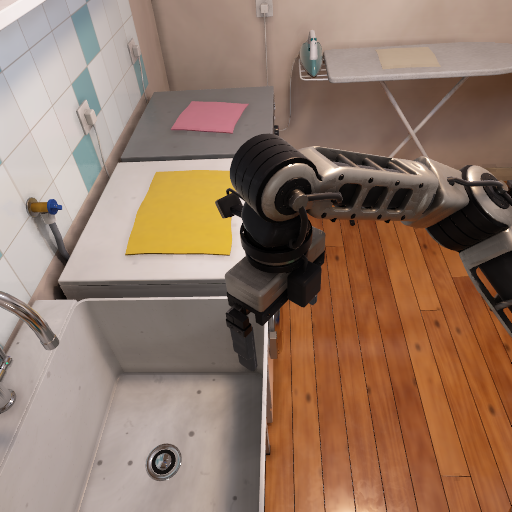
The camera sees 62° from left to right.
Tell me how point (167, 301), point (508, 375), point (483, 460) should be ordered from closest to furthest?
point (167, 301) → point (483, 460) → point (508, 375)

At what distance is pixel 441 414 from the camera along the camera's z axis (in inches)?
66.01

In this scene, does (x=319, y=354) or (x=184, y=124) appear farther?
(x=319, y=354)

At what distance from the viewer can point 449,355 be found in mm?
1863

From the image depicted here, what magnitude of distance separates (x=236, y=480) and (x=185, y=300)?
453 millimetres

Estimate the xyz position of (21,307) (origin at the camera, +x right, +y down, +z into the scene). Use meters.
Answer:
(-0.361, 0.079, 0.657)

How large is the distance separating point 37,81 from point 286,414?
1431mm

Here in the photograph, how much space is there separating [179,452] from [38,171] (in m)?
0.818

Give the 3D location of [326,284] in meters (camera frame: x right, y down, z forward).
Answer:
(0.365, 0.148, 2.209)

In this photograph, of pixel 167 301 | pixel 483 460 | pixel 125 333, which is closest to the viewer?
pixel 167 301

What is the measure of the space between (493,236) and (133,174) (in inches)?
49.73

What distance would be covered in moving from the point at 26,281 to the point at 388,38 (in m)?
2.067

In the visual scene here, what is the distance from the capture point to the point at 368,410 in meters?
1.708

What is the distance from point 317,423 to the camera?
66.28 inches

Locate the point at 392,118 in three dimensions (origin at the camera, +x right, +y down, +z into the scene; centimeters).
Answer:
(79.9, -80.5, 249.8)

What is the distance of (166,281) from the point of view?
3.707 feet

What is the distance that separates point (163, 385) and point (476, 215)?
1006mm

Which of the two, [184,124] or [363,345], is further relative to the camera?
[363,345]

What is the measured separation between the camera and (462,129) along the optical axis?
252.8 centimetres

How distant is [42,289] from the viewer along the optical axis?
1.132 m

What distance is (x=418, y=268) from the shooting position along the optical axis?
2247 millimetres

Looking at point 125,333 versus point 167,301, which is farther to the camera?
point 125,333

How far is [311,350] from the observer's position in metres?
1.928
